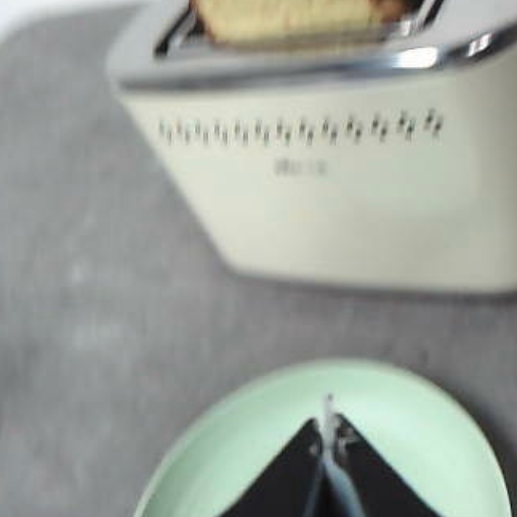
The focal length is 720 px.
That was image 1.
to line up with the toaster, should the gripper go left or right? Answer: Right.
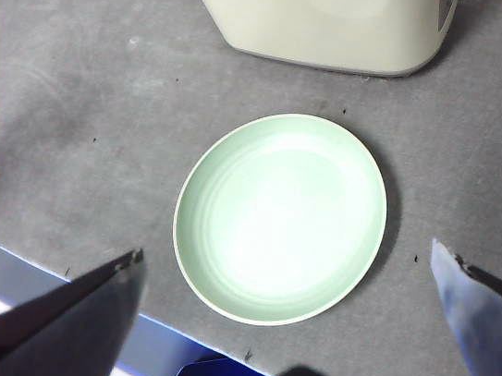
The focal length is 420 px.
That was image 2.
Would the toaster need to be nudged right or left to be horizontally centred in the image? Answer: Left.
